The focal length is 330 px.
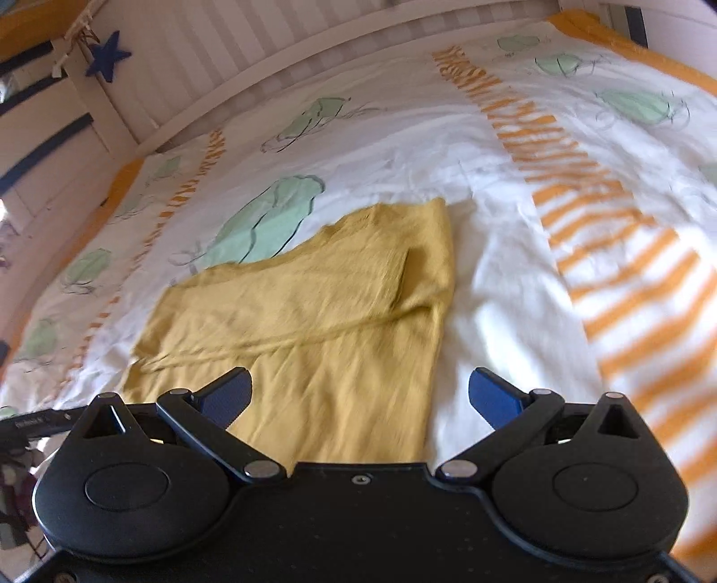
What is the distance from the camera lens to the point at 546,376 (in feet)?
0.54

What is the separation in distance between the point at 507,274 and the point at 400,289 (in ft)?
0.27

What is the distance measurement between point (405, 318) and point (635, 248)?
0.18 metres

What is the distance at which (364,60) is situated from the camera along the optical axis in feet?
2.84

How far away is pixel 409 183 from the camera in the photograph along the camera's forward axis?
0.37 metres

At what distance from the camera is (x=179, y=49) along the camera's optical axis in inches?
33.02

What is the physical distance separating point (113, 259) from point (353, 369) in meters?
0.82

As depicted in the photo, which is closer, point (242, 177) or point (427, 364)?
point (427, 364)

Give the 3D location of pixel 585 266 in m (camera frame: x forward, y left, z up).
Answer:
(0.196, -0.155, 0.021)

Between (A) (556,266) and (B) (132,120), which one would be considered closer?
(A) (556,266)

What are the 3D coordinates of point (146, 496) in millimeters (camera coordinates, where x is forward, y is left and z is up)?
(42, 38, -35)

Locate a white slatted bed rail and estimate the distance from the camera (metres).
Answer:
[233,58], 0.888 metres

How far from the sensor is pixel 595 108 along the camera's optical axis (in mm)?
330

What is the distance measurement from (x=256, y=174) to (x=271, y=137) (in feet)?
0.84

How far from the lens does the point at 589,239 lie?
0.673ft

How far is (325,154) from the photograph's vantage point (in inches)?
21.72

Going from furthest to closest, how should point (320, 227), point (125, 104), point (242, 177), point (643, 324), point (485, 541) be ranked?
point (125, 104), point (242, 177), point (320, 227), point (643, 324), point (485, 541)

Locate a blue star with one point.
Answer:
[108,56]

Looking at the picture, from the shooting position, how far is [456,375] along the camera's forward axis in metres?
0.19
